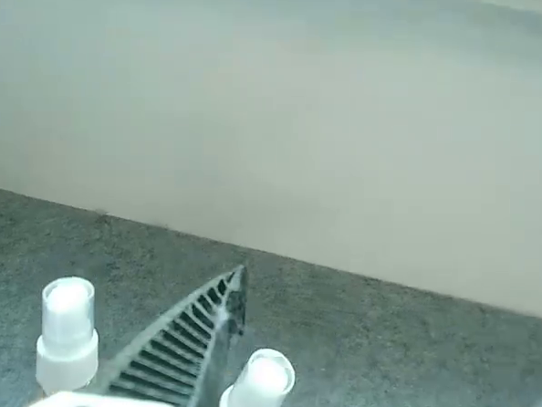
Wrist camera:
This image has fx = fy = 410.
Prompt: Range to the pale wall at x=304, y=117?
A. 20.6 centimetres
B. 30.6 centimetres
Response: B

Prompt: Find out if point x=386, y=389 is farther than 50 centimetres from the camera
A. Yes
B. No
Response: B

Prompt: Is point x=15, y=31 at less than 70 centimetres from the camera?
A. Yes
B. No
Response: A

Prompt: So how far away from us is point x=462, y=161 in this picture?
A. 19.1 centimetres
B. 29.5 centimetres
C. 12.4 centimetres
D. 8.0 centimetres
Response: B

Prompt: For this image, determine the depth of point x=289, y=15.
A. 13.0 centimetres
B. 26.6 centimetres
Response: B

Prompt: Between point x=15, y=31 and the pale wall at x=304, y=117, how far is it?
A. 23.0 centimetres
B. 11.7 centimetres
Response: A

